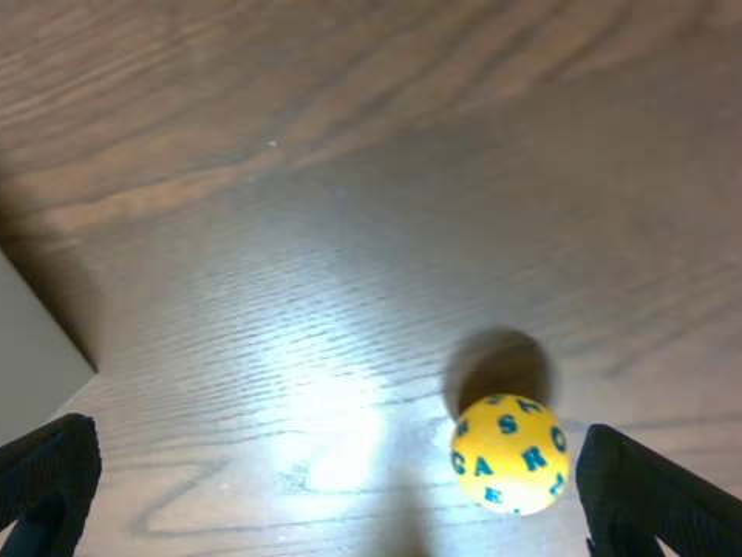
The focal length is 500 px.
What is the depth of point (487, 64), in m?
0.26
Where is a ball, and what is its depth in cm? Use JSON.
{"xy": [509, 435], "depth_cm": 27.1}
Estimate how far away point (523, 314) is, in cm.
30.0
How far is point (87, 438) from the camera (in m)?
0.10
